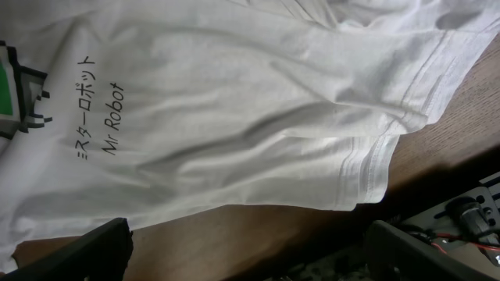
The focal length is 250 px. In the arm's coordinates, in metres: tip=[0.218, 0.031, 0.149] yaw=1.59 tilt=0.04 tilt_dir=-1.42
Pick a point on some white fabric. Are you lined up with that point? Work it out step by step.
White fabric: at (278, 88)
Going straight down, the gripper lands at: (255, 105)
Offset right in the image ≈ 0.021 m
Offset up in the image ≈ 0.016 m
Image right, in the arm's axes = (cos(yaw), sin(yaw)) = (cos(1.59), sin(1.59)) = (-0.019, 1.000)
Image up, in the arm's axes = (-sin(yaw), cos(yaw)) = (-1.000, -0.019)
Move = offset right · image right + offset up · image up = 0.021 · (-0.019, 1.000) + 0.016 · (-1.000, -0.019) = (-0.016, 0.021) m
New position = tip + move = (0.218, 0.031) + (-0.016, 0.021) = (0.202, 0.052) m
Length of the move = √((-0.016)² + 0.021²) = 0.026 m
Lined up (within 0.02 m)? 0.026 ≥ 0.02, so no
